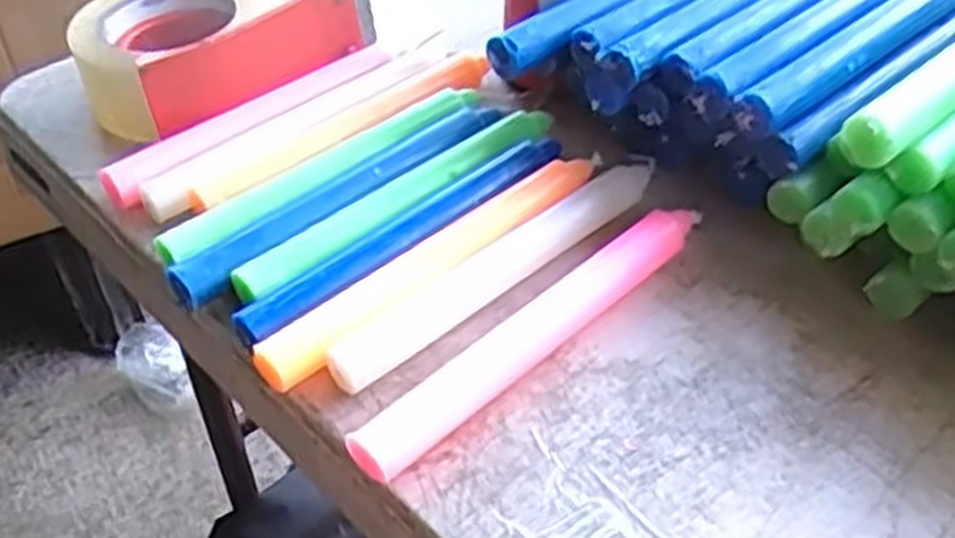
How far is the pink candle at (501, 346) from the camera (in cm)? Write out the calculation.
Edge pixels: (358, 466), (699, 214)
Actual size ~ 18.7 cm
Size in pixels = sqrt((699 - 358)**2 + (466 - 214)**2) = 424 px
Focal length ~ 980 px
Distance from the camera = focal length * actual size / size in pixels = 980 * 18.7 / 424 = 43.2 cm
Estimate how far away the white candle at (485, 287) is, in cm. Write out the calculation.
Edge pixels: (333, 377), (654, 168)
Actual size ~ 18.1 cm
Size in pixels = sqrt((654 - 333)**2 + (377 - 168)**2) = 383 px
Distance from the camera = focal length * actual size / size in pixels = 980 * 18.1 / 383 = 46.3 cm
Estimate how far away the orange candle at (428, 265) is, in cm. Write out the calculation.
Edge pixels: (259, 373), (600, 160)
Actual size ~ 19.1 cm
Size in pixels = sqrt((600 - 259)**2 + (373 - 160)**2) = 402 px
Distance from the camera = focal length * actual size / size in pixels = 980 * 19.1 / 402 = 46.6 cm
